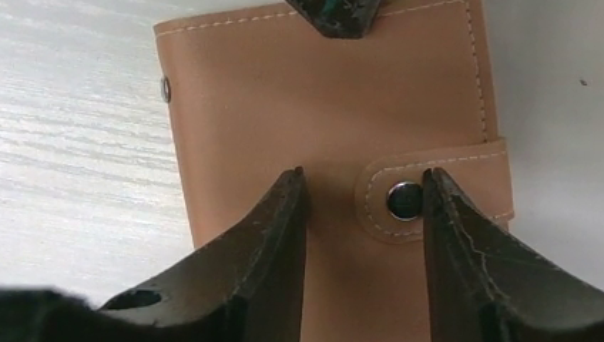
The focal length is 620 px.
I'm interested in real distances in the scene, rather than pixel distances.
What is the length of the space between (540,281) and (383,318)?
3.14 inches

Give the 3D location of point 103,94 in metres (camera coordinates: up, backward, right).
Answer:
(0.020, -0.162, -0.050)

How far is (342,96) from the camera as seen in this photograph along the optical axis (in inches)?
5.79

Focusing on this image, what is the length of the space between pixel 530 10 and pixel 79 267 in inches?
5.44

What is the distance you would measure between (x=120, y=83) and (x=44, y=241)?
0.045 m

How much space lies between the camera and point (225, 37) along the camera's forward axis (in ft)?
0.479

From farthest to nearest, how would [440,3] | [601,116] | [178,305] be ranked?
1. [601,116]
2. [440,3]
3. [178,305]

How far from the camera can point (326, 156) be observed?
0.491 ft

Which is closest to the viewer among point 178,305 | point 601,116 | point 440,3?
point 178,305

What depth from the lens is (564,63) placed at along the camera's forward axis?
163 millimetres

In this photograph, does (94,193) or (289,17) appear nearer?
(289,17)

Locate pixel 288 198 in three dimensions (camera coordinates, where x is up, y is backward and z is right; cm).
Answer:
(-0.5, -12.2, -0.2)

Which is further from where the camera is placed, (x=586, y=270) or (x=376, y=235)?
(x=586, y=270)

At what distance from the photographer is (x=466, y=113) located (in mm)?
147

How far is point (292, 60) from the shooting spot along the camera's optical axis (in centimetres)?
14.6

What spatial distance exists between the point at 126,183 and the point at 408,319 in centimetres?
8.0

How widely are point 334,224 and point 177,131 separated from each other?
0.044 m

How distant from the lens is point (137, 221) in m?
0.168

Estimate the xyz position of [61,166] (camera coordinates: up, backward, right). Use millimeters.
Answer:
(2, -165, -60)

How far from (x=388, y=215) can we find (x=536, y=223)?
0.050 meters

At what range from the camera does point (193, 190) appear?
0.506ft

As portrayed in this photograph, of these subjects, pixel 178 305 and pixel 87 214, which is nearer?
pixel 178 305

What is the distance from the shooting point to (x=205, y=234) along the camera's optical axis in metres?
0.156
